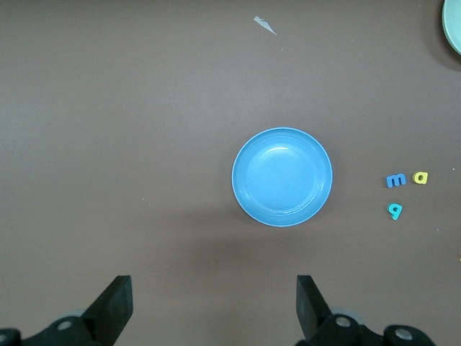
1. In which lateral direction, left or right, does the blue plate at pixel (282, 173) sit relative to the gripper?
right
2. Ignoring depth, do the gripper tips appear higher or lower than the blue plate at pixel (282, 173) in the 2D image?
lower
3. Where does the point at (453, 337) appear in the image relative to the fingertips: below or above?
below
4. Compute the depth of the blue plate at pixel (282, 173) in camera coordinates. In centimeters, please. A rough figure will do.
57
